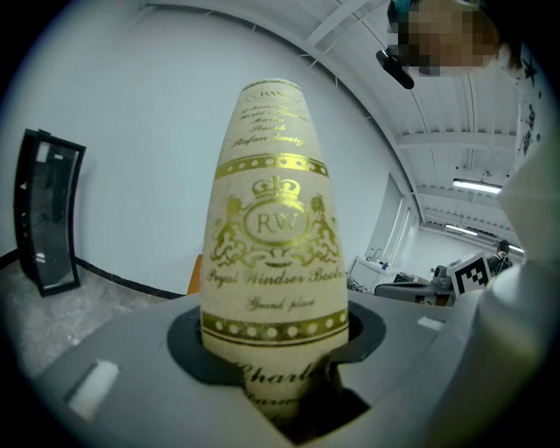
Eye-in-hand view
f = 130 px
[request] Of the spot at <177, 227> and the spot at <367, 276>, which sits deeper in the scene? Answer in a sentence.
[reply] The spot at <367, 276> lies farther out.
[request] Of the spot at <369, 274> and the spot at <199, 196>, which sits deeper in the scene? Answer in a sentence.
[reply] The spot at <369, 274> lies farther out.
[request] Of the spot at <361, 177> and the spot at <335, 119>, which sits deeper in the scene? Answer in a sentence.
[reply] The spot at <361, 177> lies farther out.
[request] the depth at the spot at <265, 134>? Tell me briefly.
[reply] Looks like 6.6cm.
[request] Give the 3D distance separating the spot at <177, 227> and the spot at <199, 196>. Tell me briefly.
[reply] approx 27.2cm
